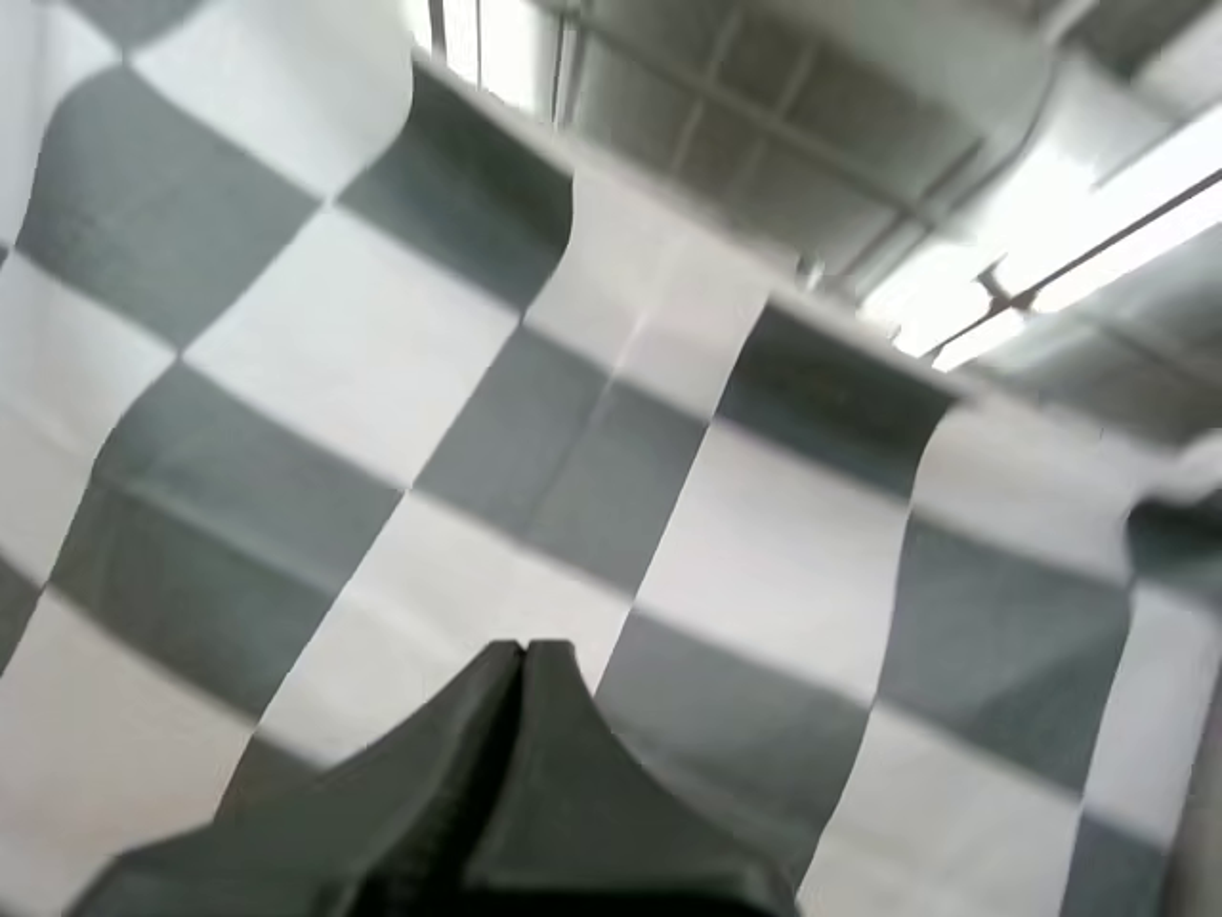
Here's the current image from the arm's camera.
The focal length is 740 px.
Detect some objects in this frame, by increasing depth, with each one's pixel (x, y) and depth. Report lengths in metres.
- checkered cloth: [333, 375]; 0.472 m
- fluorescent ceiling light: [1049, 186]; 1.898 m

